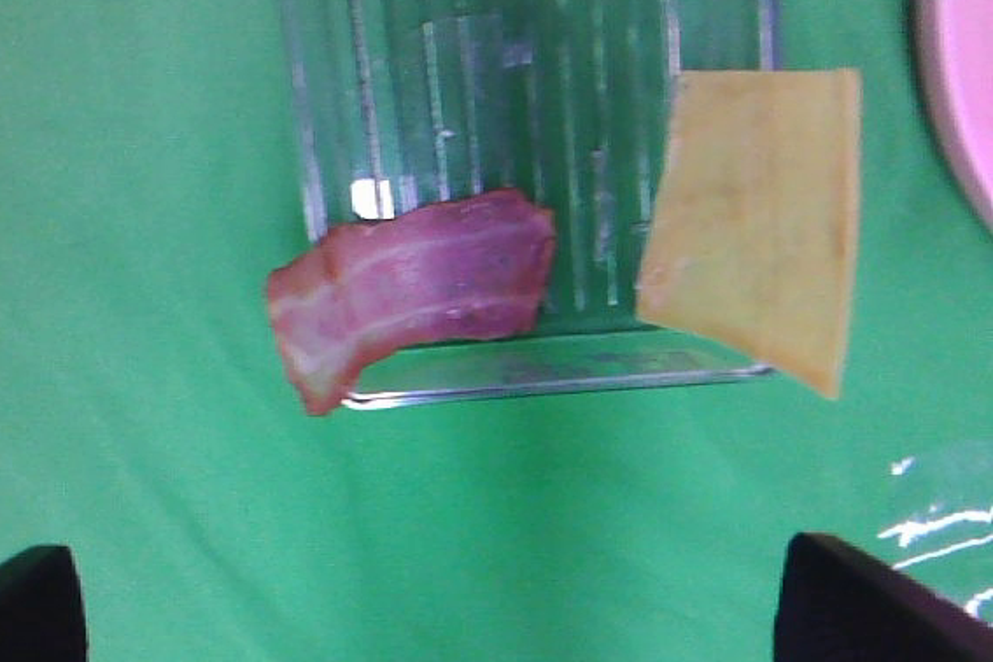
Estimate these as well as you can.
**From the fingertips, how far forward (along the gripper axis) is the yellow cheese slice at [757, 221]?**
0.143 m

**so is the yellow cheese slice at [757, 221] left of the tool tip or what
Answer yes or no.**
No

